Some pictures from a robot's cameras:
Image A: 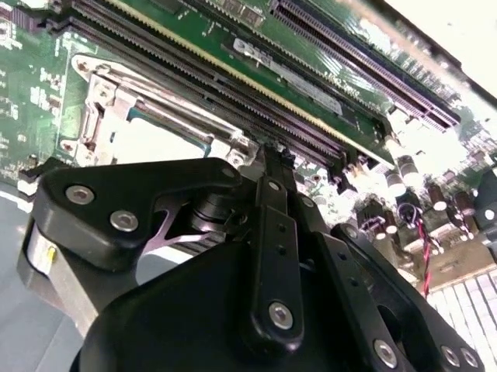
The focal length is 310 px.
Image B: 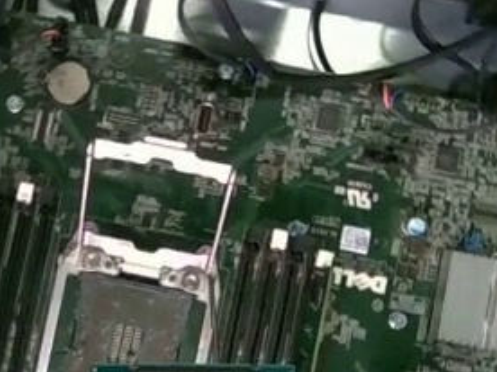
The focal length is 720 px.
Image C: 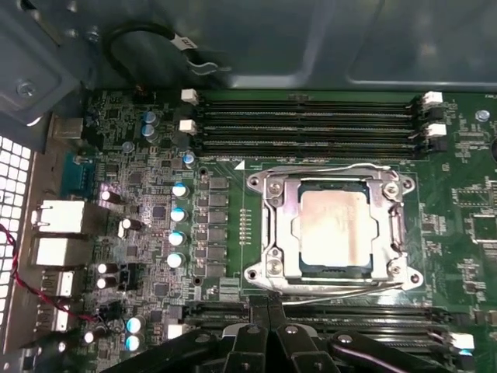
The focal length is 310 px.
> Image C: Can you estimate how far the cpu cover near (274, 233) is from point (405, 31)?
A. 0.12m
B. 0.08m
A
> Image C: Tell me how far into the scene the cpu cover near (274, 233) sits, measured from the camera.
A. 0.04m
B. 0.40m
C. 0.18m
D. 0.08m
C
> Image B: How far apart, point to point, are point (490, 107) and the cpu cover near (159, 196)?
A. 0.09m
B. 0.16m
B
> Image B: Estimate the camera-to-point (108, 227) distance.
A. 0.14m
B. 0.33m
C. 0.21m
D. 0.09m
B
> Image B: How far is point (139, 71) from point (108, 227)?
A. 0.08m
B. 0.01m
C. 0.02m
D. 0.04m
A
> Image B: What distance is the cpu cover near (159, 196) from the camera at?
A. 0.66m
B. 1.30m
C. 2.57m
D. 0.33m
D
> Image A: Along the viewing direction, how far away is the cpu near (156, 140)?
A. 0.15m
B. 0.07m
A
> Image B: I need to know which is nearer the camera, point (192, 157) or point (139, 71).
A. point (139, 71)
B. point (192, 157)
B
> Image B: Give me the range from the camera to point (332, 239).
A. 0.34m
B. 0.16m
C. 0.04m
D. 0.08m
A
